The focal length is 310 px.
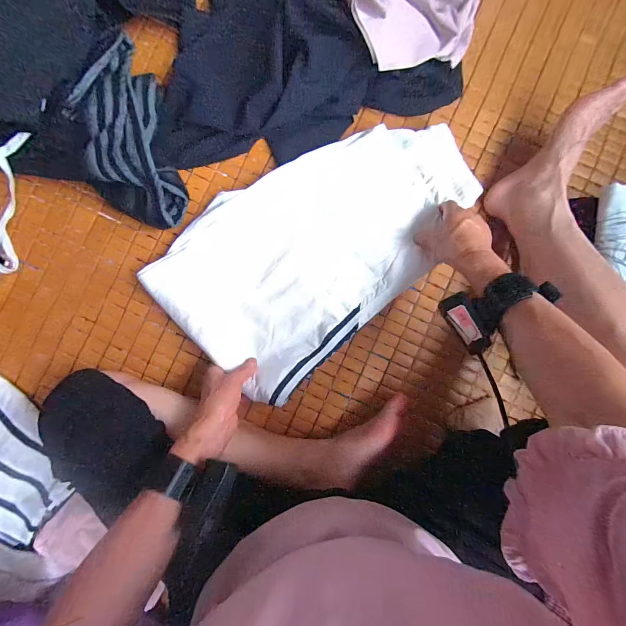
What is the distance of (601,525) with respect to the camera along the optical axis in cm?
19.2

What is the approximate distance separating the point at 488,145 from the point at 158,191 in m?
0.533

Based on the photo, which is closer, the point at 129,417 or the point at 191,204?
the point at 129,417

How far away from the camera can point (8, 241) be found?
487 mm

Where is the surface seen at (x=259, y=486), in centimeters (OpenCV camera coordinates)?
(-6.5, 21.2, 37.9)

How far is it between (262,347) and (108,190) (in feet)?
1.114

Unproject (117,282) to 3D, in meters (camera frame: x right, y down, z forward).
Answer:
(-0.318, -0.049, 0.502)

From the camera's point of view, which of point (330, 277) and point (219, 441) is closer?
point (219, 441)

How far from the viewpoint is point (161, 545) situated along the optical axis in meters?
0.292

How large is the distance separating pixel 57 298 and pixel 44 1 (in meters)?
0.432

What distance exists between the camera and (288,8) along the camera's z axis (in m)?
0.456

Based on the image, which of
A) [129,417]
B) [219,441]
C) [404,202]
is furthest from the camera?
[404,202]

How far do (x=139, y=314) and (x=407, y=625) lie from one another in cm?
49.2

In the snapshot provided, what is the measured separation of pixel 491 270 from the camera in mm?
344

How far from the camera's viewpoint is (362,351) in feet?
1.637

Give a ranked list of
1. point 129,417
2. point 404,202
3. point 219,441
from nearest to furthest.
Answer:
1. point 219,441
2. point 129,417
3. point 404,202

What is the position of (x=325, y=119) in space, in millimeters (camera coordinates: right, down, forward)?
(20, -302, 482)

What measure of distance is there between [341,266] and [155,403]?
0.322 metres

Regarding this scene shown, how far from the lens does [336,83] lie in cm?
45.4

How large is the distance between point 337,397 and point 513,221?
0.378 metres

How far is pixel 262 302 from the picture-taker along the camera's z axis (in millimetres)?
473

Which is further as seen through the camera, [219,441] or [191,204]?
[191,204]

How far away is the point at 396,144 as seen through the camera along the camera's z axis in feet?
1.563
